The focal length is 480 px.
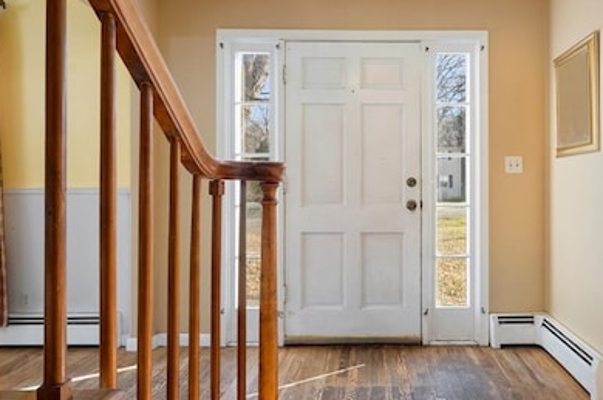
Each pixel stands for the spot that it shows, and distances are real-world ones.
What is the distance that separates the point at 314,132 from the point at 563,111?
1.58m

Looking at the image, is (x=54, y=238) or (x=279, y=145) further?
(x=279, y=145)

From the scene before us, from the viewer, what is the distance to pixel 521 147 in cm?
301

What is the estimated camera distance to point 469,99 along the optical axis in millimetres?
3122

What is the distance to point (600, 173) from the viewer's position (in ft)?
7.30

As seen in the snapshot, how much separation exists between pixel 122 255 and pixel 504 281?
2526 millimetres

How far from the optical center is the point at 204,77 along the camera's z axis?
3.27 metres

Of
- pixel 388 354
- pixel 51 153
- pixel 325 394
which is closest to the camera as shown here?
pixel 51 153

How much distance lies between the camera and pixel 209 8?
3.25 meters

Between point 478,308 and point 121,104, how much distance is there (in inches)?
106

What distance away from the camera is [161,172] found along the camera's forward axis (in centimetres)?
325

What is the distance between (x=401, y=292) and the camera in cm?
317

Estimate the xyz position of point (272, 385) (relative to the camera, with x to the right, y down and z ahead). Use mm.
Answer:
(-78, 562, 1492)

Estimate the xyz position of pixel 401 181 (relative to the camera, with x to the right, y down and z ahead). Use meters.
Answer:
(0.68, -0.13, 3.13)

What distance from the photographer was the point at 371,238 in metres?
3.18

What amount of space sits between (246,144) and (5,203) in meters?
1.65

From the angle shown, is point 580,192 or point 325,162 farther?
point 325,162

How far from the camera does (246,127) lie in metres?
3.31

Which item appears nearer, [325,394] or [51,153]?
[51,153]

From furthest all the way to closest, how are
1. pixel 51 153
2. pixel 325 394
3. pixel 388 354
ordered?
pixel 388 354, pixel 325 394, pixel 51 153

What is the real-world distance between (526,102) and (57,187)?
296 centimetres

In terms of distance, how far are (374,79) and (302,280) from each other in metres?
1.43

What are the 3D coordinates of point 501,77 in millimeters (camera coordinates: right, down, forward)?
(1343, -820, 3012)
